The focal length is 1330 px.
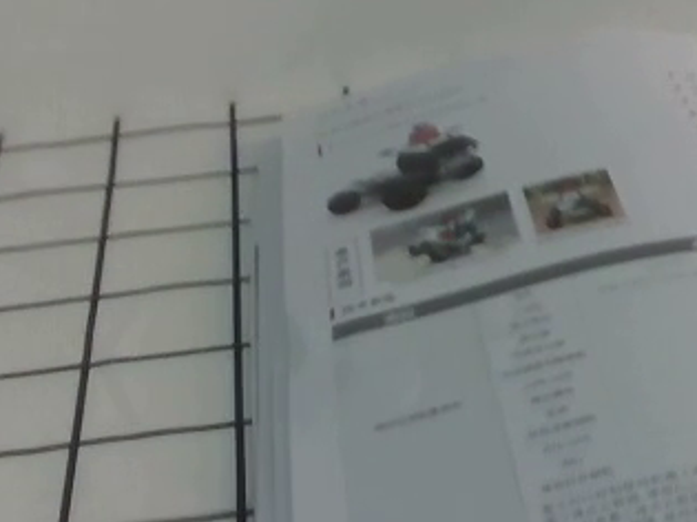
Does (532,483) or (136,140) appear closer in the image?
(532,483)

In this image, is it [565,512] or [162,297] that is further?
[162,297]

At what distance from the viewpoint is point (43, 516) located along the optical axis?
1.104ft

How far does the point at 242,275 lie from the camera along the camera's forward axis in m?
0.424

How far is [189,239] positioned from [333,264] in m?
0.063

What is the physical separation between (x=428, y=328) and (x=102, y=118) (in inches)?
8.57

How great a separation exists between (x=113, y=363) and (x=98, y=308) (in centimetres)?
3.2

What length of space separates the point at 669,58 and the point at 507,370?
183mm

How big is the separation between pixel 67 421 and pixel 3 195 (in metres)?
0.140

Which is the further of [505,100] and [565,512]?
[505,100]

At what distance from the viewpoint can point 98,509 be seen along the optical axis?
337mm

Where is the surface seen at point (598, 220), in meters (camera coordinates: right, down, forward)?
(0.071, -0.012, 0.378)

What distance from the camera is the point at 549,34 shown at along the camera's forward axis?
0.536 metres

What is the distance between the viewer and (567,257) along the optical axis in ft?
1.198

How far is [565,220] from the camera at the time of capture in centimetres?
38.2

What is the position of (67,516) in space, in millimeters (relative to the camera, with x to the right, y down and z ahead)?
(-71, 64, 336)

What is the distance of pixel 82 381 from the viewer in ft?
1.264

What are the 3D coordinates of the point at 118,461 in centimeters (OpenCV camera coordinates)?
(-6.1, 5.3, 35.2)

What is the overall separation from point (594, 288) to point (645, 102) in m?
0.109

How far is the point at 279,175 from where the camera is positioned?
0.471 meters

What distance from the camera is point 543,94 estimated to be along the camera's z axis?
45.4 cm
